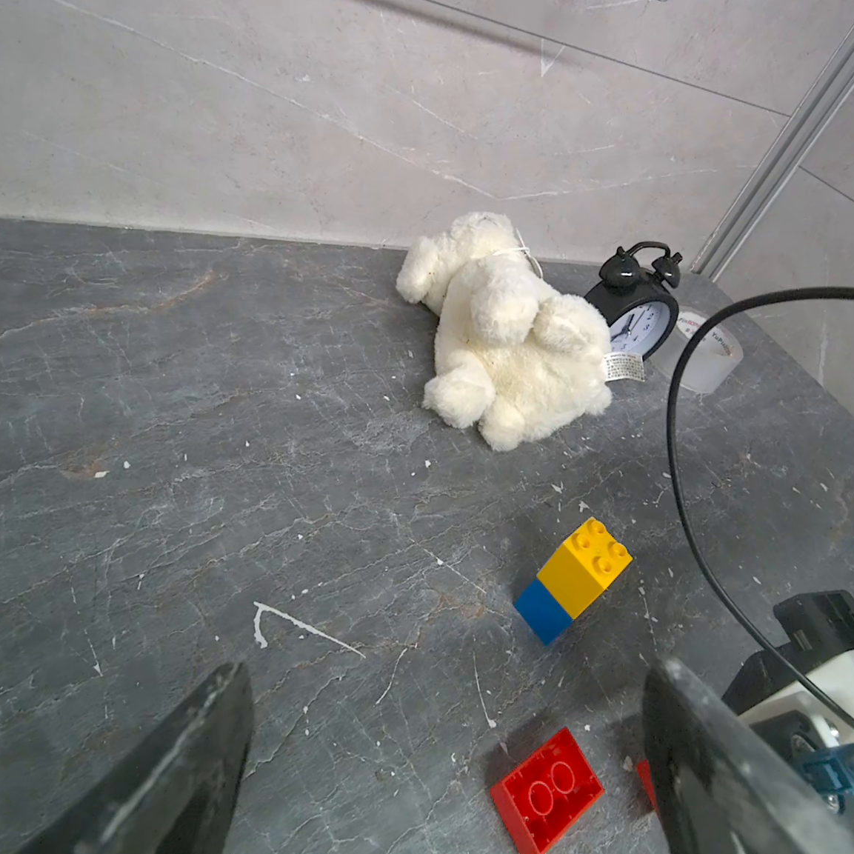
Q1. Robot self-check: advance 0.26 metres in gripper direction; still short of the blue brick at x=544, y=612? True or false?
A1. false

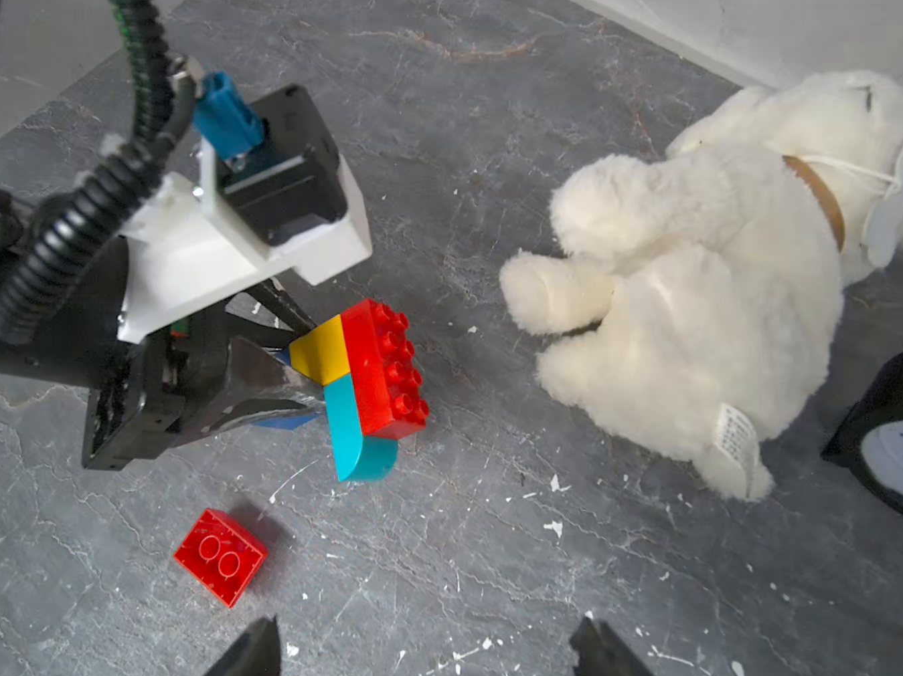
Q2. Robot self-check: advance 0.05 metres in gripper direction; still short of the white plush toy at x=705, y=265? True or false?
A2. true

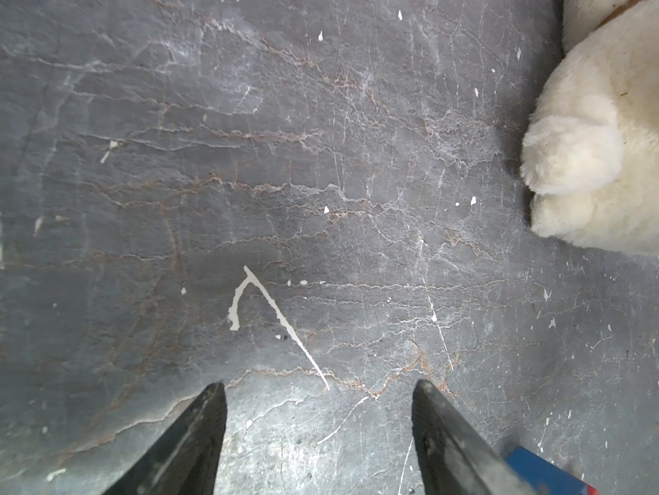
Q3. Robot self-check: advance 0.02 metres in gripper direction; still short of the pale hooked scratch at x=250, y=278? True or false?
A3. true

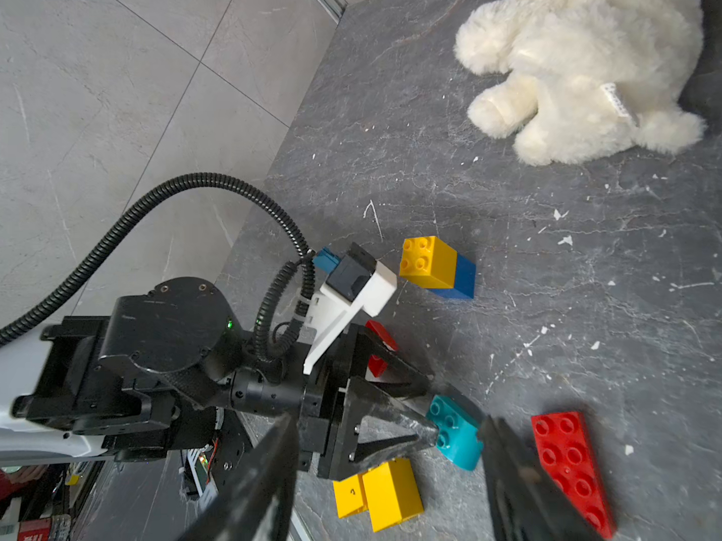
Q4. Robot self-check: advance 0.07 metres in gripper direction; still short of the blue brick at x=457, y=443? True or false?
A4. true

